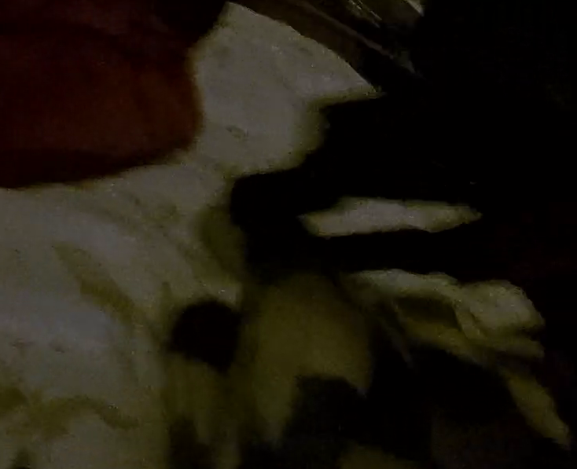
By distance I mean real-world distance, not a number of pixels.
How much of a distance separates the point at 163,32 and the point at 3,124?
13.4cm

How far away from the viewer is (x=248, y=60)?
667mm

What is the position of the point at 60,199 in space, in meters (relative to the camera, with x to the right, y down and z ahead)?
(-0.114, -0.020, 0.284)

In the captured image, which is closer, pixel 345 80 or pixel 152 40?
pixel 152 40

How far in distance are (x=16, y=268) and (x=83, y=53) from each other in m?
0.127

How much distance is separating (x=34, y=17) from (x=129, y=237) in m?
0.124

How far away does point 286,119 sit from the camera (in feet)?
1.969

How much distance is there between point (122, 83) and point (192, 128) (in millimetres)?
97

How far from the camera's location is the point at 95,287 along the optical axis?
0.799ft

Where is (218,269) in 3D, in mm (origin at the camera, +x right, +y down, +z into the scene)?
(-37, 19, 314)

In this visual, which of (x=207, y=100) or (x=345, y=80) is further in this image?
(x=345, y=80)

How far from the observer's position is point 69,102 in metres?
0.284

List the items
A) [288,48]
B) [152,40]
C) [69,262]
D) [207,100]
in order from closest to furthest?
[69,262], [152,40], [207,100], [288,48]

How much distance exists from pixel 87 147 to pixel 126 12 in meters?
0.085

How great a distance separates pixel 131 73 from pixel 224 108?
233mm

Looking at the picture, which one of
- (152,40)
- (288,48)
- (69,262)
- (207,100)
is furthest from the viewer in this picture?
(288,48)

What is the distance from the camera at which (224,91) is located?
0.584 meters

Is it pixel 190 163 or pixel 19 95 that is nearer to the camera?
pixel 19 95

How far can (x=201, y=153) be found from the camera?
43.1 centimetres

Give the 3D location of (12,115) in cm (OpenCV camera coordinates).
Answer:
(-12.9, -6.2, 26.0)

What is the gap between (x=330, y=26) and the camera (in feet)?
5.139

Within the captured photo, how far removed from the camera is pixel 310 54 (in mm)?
781

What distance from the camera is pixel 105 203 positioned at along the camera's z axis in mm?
307
